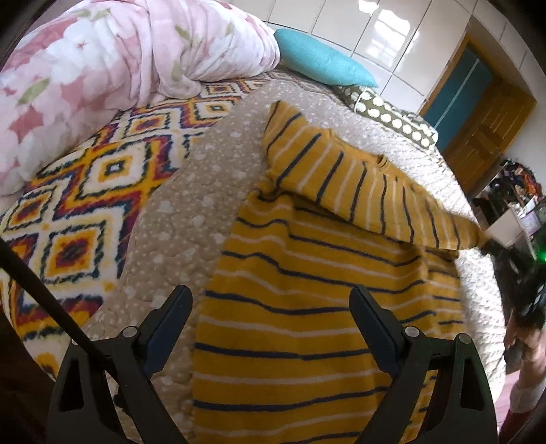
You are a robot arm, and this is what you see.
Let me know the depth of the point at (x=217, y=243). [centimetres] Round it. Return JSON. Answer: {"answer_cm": 19}
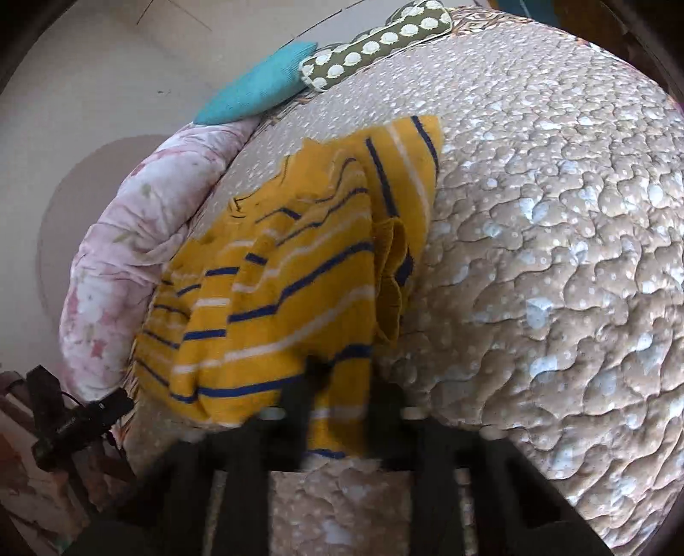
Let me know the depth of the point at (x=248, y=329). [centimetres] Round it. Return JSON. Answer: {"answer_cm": 15}
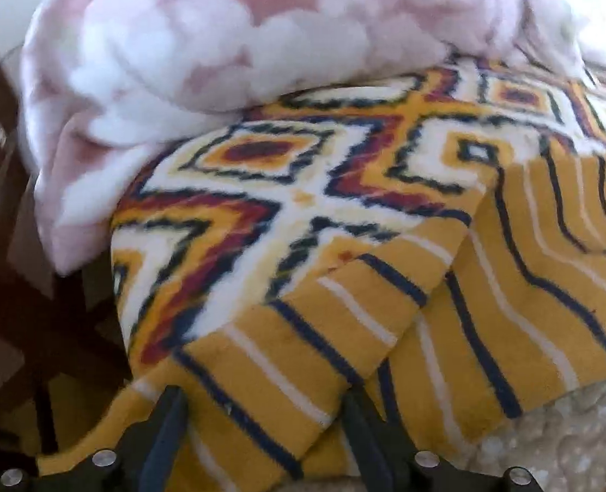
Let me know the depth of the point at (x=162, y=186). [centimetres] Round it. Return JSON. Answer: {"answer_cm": 21}
